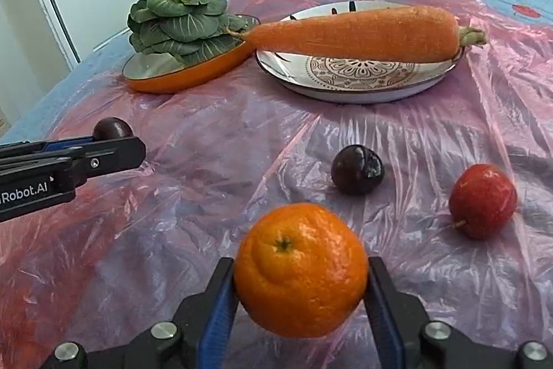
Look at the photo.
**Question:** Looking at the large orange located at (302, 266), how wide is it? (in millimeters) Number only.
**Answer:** 40

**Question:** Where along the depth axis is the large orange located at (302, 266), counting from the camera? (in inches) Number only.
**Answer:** 3.7

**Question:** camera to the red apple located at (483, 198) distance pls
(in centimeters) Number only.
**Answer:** 14.0

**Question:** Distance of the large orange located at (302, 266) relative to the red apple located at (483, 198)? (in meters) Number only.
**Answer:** 0.097

